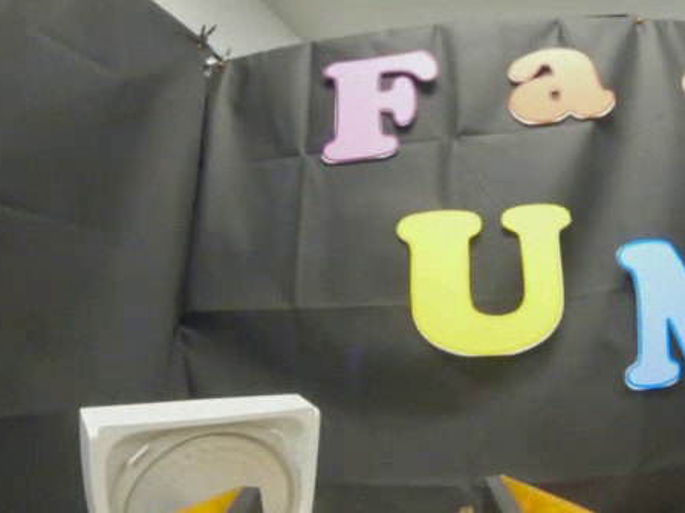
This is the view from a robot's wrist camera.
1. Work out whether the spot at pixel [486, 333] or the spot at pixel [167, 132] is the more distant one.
the spot at pixel [167, 132]
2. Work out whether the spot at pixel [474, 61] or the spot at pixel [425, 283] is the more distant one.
the spot at pixel [474, 61]
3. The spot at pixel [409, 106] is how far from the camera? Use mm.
1139 millimeters
